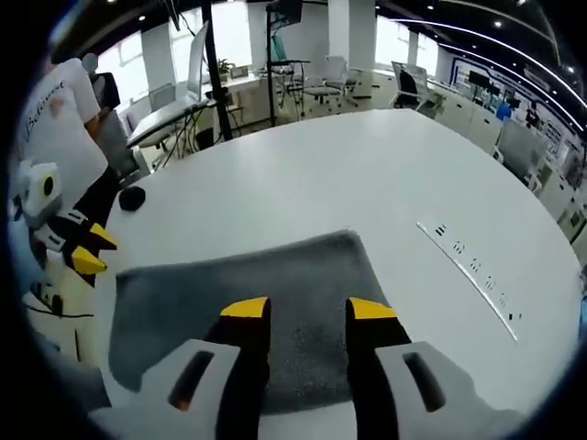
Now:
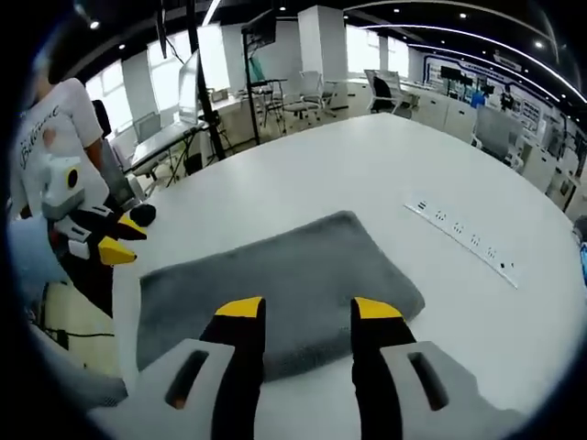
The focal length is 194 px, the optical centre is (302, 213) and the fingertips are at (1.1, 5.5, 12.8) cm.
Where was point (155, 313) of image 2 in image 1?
[131, 317]
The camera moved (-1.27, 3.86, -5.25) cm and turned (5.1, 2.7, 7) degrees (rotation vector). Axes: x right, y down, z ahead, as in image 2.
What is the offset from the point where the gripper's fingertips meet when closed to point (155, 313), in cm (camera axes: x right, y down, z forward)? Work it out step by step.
Same point in image 1: (131, 317)
Lens distortion: too large to triangulate
Depth by eye ≈ 17.5 cm
Right of the camera ≈ -19.6 cm
Down from the camera ≈ 13.5 cm
Offset = (right, down, depth) - fingertips = (-19.6, 13.5, 17.5) - (1.1, 5.5, 12.8) = (-20.7, 8.0, 4.7) cm
Is that point where the fingertips would close? no
